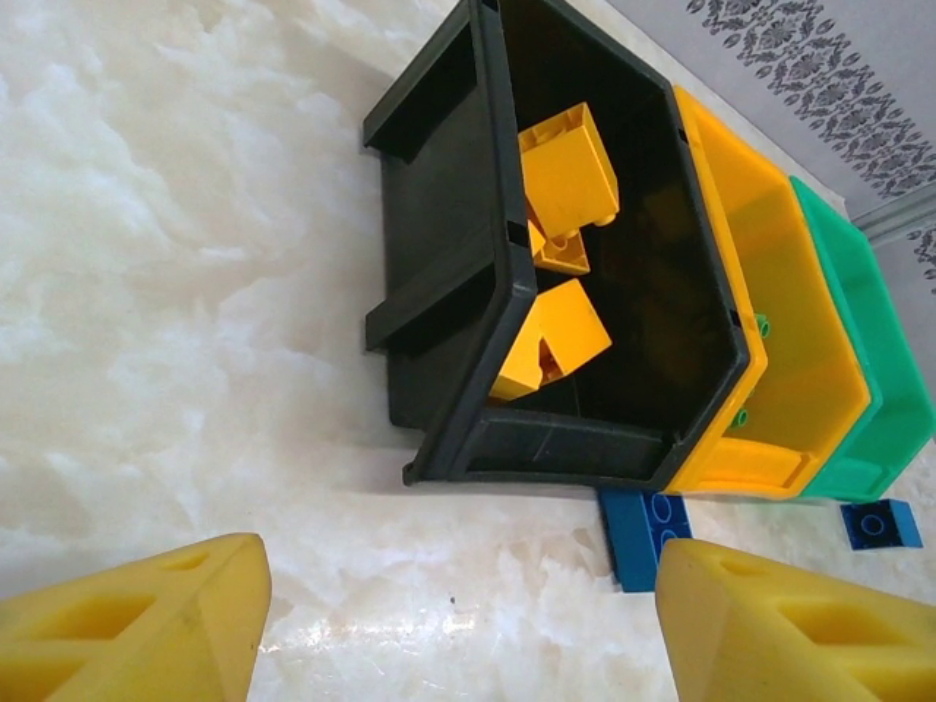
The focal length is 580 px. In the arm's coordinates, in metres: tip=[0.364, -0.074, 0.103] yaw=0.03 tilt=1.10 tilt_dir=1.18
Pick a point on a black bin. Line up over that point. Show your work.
Black bin: pixel (505, 65)
Spot straight below the gripper: (256, 602)
Gap right in the picture ≈ 0.017 m
Gap up in the picture ≈ 0.149 m
Picture right, in the arm's axes = (cos(yaw), sin(yaw)) = (cos(0.03), sin(0.03)) = (1.000, 0.030)
Picture up, in the arm's axes = (-sin(yaw), cos(yaw)) = (-0.030, 1.000)
Move = gap right × picture right + gap up × picture up = 0.017 × (1.000, 0.030) + 0.149 × (-0.030, 1.000) = (0.013, 0.150) m
Goal = tip + move = (0.364, -0.074) + (0.013, 0.150) = (0.377, 0.076) m
Length of the move = √(0.013² + 0.150²) = 0.151 m
Lined up before moving (within 0.02 m)? 0.151 ≥ 0.02, so no
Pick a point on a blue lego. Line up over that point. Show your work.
Blue lego: pixel (641, 519)
Spot straight below the gripper: (256, 602)
Gap right in the picture ≈ 0.144 m
Gap up in the picture ≈ 0.040 m
Picture right, in the arm's axes = (cos(yaw), sin(yaw)) = (cos(0.03), sin(0.03)) = (1.000, 0.030)
Picture up, in the arm's axes = (-sin(yaw), cos(yaw)) = (-0.030, 1.000)
Move = gap right × picture right + gap up × picture up = 0.144 × (1.000, 0.030) + 0.040 × (-0.030, 1.000) = (0.143, 0.044) m
Goal = tip + move = (0.364, -0.074) + (0.143, 0.044) = (0.507, -0.030) m
Length of the move = √(0.143² + 0.044²) = 0.150 m
Lined up before moving (within 0.02 m)? 0.150 ≥ 0.02, so no
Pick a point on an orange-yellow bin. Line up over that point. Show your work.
Orange-yellow bin: pixel (810, 395)
Spot straight below the gripper: (256, 602)
Gap right in the picture ≈ 0.249 m
Gap up in the picture ≈ 0.112 m
Picture right, in the arm's axes = (cos(yaw), sin(yaw)) = (cos(0.03), sin(0.03)) = (1.000, 0.030)
Picture up, in the arm's axes = (-sin(yaw), cos(yaw)) = (-0.030, 1.000)
Move = gap right × picture right + gap up × picture up = 0.249 × (1.000, 0.030) + 0.112 × (-0.030, 1.000) = (0.246, 0.119) m
Goal = tip + move = (0.364, -0.074) + (0.246, 0.119) = (0.610, 0.045) m
Length of the move = √(0.246² + 0.119²) = 0.273 m
Lined up before moving (within 0.02 m)? 0.273 ≥ 0.02, so no
